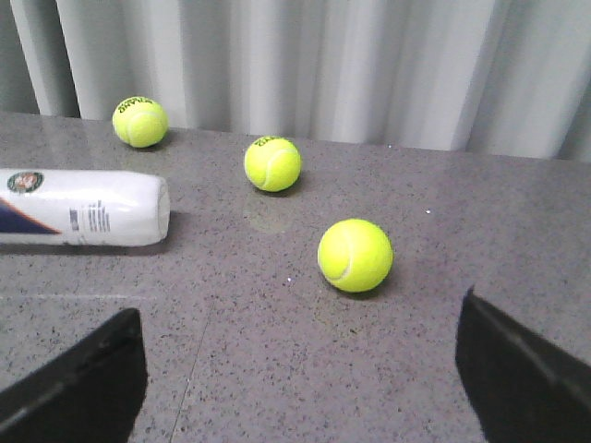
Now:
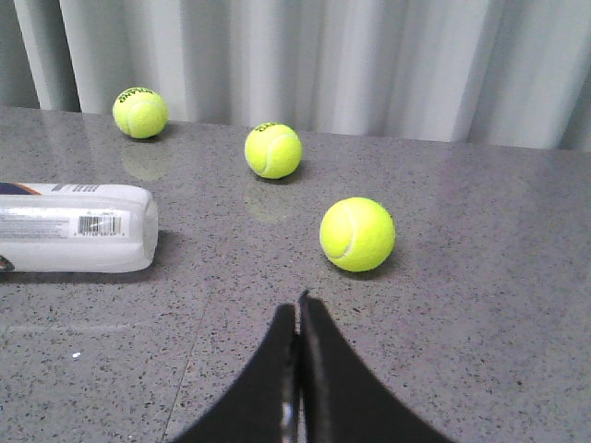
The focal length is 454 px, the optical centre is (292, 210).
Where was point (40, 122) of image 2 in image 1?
[39, 129]
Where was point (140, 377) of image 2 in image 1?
hidden
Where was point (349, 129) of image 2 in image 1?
[349, 137]
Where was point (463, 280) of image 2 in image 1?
[458, 299]
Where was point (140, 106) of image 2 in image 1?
[140, 117]
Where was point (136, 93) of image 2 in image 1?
[135, 103]
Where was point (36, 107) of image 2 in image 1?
[36, 113]
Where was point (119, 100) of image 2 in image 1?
[119, 110]
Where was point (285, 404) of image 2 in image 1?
on the gripper
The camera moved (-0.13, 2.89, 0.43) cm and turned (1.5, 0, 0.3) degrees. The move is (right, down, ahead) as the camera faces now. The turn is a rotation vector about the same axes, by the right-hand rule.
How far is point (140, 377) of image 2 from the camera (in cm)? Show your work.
In image 1: hidden, so can't triangulate
Depth by eye ≈ 31.2 cm
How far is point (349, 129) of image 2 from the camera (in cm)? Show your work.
In image 1: (349, 137)
Lens distortion: small
Corrected for the turn = (349, 137) rotated by (-1.5, 0, -0.3) degrees = (348, 149)
Disparity in y = 149 - 129 = 20 px
Pixels from centre = 149 - 210 = -61 px
Depth = (focal length × move down - pixels from centre × move ahead) / disparity = (454 × 2.89 - (-61) × 0.43) / 20 = (1312.06 - (-26.23)) / 20 = 1338.29 / 20 = 66.9 cm
